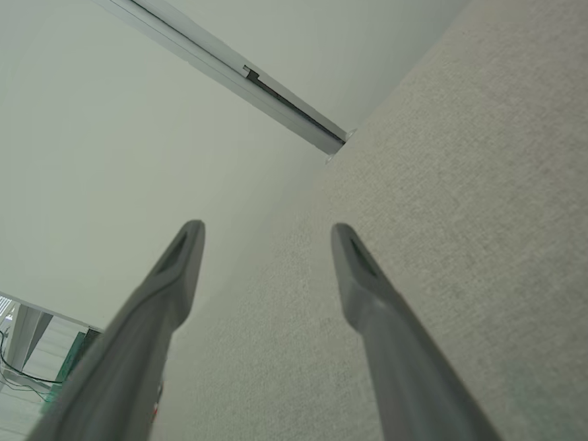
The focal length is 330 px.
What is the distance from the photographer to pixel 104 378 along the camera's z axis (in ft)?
0.189

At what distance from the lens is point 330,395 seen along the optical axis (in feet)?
0.734

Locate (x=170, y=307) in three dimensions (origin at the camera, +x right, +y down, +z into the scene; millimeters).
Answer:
(-30, 22, 78)

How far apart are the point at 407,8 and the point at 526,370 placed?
62.0 cm

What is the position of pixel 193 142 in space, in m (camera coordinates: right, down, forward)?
(-0.226, -0.176, 0.709)

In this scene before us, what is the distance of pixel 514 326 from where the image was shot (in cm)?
15.7

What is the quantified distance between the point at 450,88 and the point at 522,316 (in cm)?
20.8

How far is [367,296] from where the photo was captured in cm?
8.0

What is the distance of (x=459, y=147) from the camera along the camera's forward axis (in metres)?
0.237

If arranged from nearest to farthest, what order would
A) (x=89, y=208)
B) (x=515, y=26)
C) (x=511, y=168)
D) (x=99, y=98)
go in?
(x=511, y=168) → (x=515, y=26) → (x=99, y=98) → (x=89, y=208)

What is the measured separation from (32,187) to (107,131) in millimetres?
281

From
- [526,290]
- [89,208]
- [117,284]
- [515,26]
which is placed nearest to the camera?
[526,290]

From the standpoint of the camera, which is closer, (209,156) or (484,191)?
(484,191)

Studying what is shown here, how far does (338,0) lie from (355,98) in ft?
0.586

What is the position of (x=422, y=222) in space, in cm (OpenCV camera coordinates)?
(8.9, 0.1, 23.0)

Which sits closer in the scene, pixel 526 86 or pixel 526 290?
pixel 526 290

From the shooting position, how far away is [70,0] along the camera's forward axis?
0.535m

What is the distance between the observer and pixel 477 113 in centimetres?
24.0

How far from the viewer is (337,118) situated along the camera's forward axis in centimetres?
69.3

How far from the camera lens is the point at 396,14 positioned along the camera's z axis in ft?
1.883

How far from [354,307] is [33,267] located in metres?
1.165

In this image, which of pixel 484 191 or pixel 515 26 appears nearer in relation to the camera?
pixel 484 191

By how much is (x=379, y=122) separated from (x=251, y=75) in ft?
1.233
